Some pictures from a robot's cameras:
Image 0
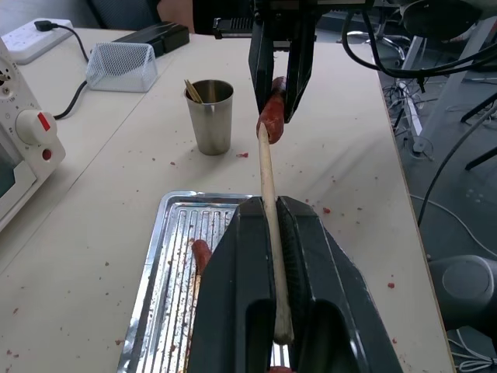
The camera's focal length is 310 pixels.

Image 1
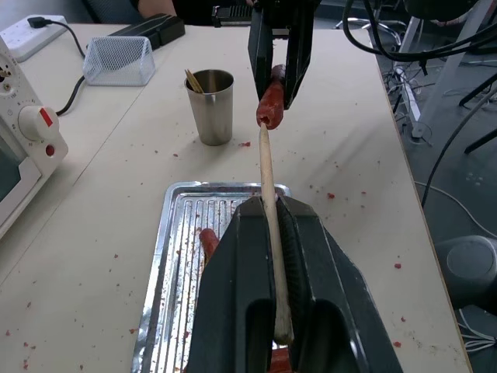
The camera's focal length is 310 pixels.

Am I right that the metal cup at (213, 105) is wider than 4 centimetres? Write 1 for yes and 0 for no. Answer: 1
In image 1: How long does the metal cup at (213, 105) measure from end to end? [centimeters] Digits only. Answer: 9.4
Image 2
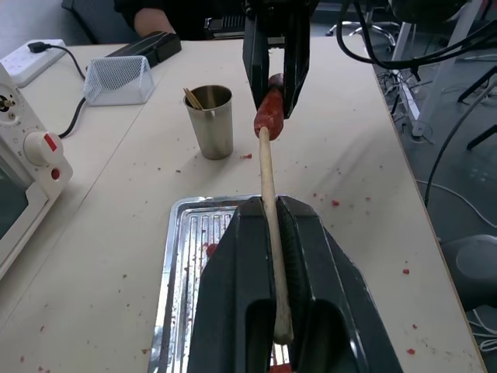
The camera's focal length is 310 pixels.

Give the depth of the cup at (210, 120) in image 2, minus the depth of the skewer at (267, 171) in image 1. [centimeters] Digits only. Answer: 25.3
